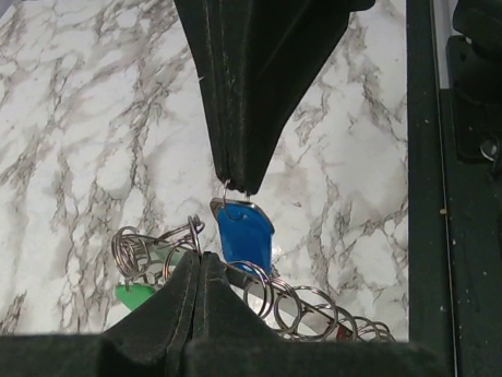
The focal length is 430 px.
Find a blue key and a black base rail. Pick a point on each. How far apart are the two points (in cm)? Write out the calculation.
Blue key: pixel (241, 237), depth: about 15.6 cm
Black base rail: pixel (479, 215), depth: about 40.6 cm
Difference across the image: about 24.1 cm
Depth difference = 40.6 - 15.6 = 25.0 cm
Total distance = sqrt(difference across the image^2 + depth difference^2) = sqrt(24.1^2 + 25.0^2) = 34.7 cm
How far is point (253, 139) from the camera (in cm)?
14.1
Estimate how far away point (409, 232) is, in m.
0.414
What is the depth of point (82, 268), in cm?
45.2
